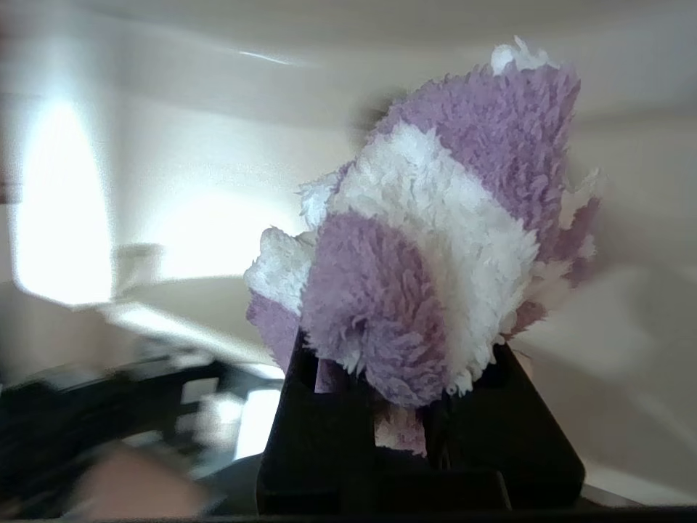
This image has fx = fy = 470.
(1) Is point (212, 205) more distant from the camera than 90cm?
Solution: no
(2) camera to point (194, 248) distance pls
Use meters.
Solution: Roughly 0.542m.
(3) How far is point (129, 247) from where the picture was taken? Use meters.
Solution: 0.524m.
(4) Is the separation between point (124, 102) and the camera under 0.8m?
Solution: yes
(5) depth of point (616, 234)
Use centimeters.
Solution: 34.0cm or so.
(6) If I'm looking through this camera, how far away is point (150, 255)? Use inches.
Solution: Maybe 21.2in.
